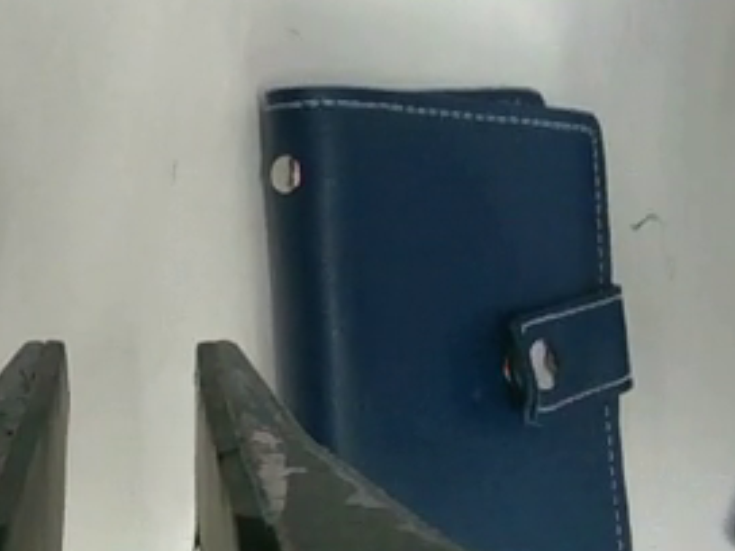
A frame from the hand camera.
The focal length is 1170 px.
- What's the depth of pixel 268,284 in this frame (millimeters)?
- about 223 millimeters
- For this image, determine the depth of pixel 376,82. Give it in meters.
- about 0.241 meters
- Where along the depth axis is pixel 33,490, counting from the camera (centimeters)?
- about 10.9 centimeters
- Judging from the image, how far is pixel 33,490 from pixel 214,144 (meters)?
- about 0.117 meters
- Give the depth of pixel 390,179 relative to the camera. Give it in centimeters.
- about 22.5 centimeters
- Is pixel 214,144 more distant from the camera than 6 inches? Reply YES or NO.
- YES
